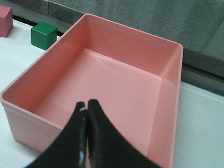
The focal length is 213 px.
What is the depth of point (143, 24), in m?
0.55
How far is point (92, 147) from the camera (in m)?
0.08
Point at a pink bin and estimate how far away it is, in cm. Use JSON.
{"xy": [35, 129], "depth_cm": 29.9}
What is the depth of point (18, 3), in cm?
60.3
